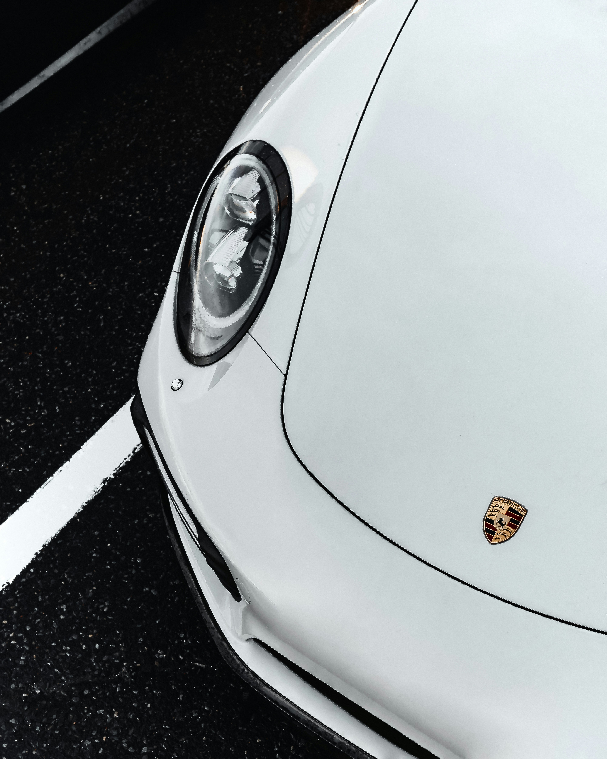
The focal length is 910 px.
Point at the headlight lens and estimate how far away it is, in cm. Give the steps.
Pixel: (231, 251)
Opposite edges: (198, 363), (265, 143)
Apparent size = √((265 - 198)² + (363 - 143)²) = 230 px
Actual size ≈ 31.8 cm
Distance = focal length · actual size / apparent size = 910 · 31.8 / 230 = 125.8 cm
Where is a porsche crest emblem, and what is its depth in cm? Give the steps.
Pixel: (502, 519)
Opposite edges: (489, 542), (514, 501)
Apparent size = √((514 - 489)² + (542 - 501)²) = 48 px
Actual size ≈ 5.7 cm
Distance = focal length · actual size / apparent size = 910 · 5.7 / 48 = 108.1 cm
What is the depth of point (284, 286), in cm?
120.1
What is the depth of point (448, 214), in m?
1.185
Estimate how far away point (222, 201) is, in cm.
129.5
